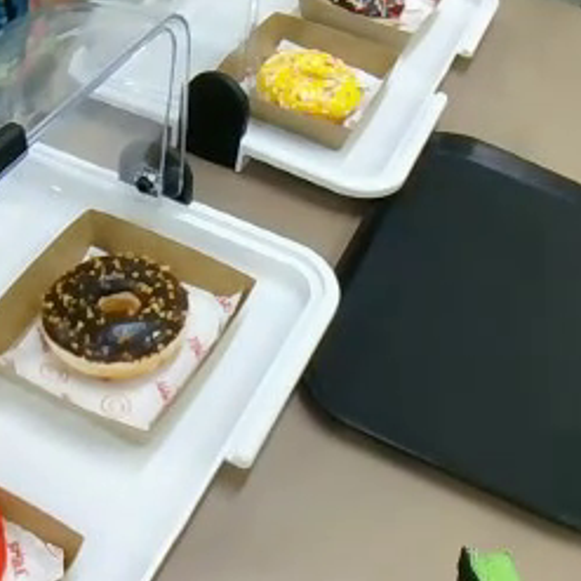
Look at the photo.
- How far would I have to move to get from the crumb-topped donut at (x=116, y=311) to the black tray at (x=502, y=335) in a straight line? Roughly is fine. Use a full sentence.
- The 3D distance between the crumb-topped donut at (x=116, y=311) and the black tray at (x=502, y=335) comes to 28 cm.
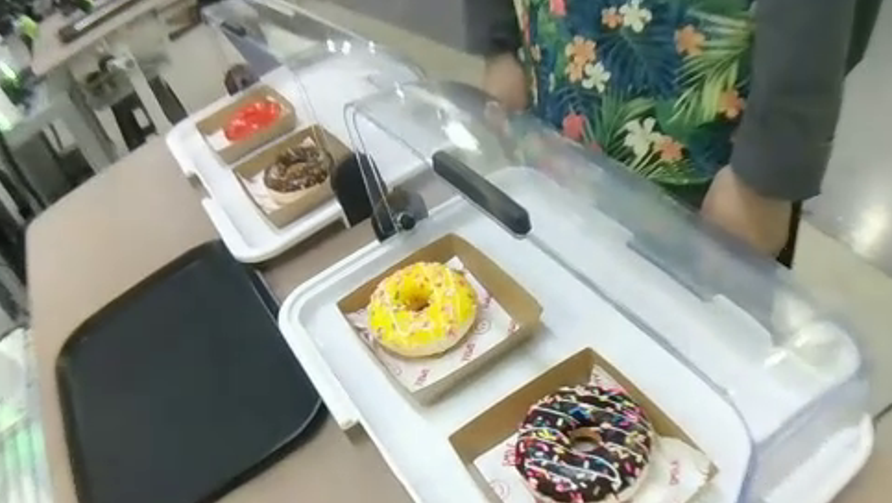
- How far would I have to move to get from the shallow brown cardboard holder at (x=488, y=272) to the black tray at (x=189, y=392) in a straight line? Roughly is fine. Use a full sentence.
- The 3D distance between the shallow brown cardboard holder at (x=488, y=272) and the black tray at (x=189, y=392) comes to 31 cm.
